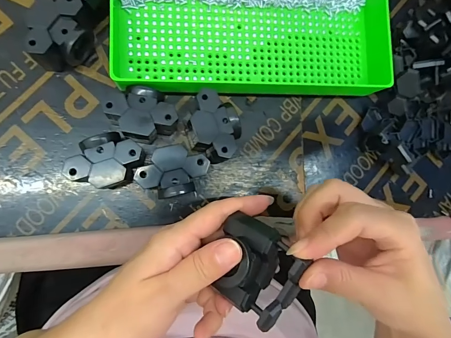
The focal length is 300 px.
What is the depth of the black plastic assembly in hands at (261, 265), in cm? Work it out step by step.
Edge pixels: (223, 223), (300, 291)
True size ~ 6.8 cm
Size in pixels = sqrt((300 - 223)**2 + (291 - 223)**2) = 103 px
Depth = focal length * true size / size in pixels = 300 * 6.8 / 103 = 19.8 cm
